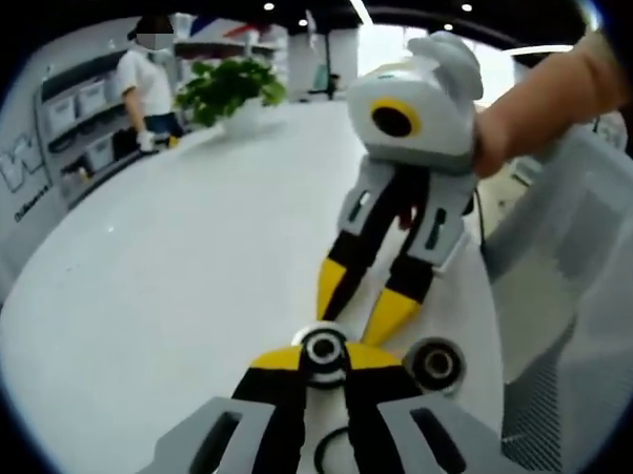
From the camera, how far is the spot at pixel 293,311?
~0.166 m
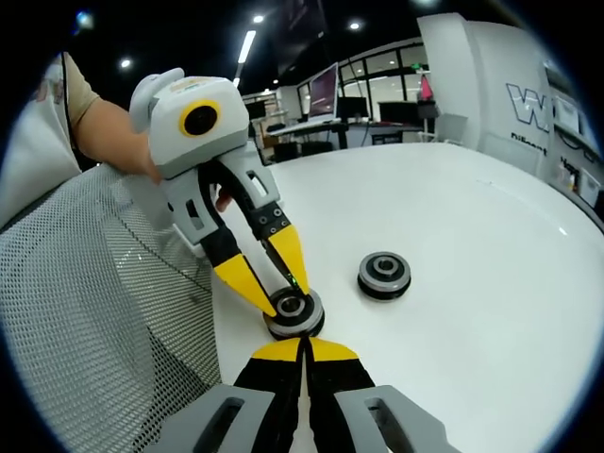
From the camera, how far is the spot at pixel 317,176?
~0.414 m
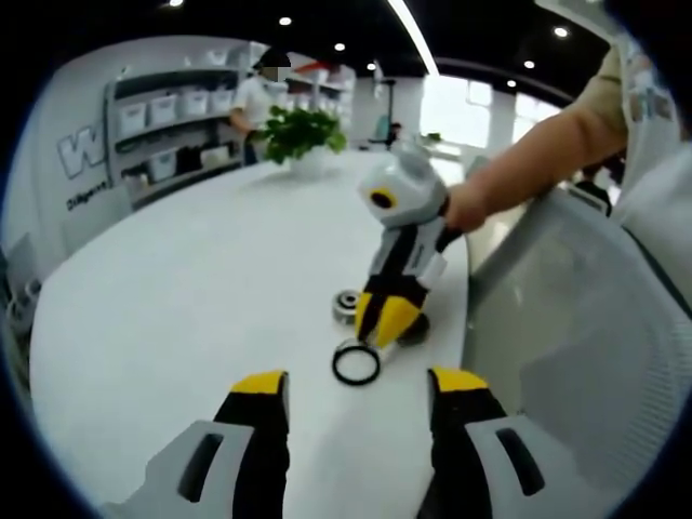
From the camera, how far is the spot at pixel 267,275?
~0.327 m
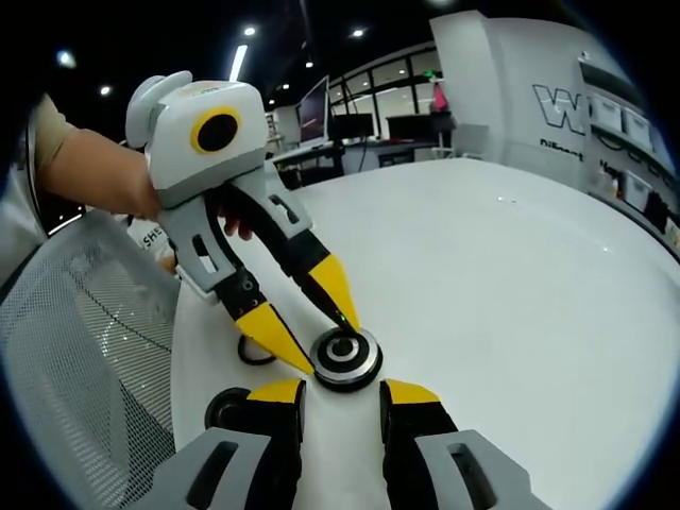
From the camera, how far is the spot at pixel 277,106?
~3.476 m
